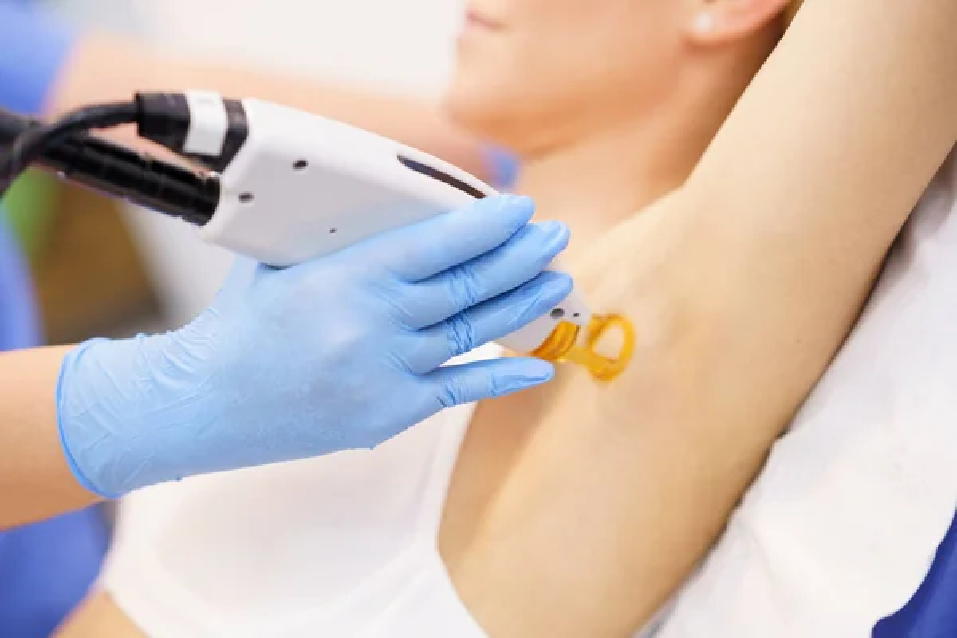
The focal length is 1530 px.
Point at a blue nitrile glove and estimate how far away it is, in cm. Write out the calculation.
Pixel: (316, 354)
Edges: (63, 441), (565, 244)
Size in the image = sqrt((565 - 63)^2 + (441 - 244)^2) = 539 px
Real size ≈ 22.0 cm
Depth = focal length * real size / size in the image = 1530 * 22.0 / 539 = 62.4 cm
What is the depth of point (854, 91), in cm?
62.0
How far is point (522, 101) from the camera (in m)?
0.73
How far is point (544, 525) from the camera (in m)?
0.69
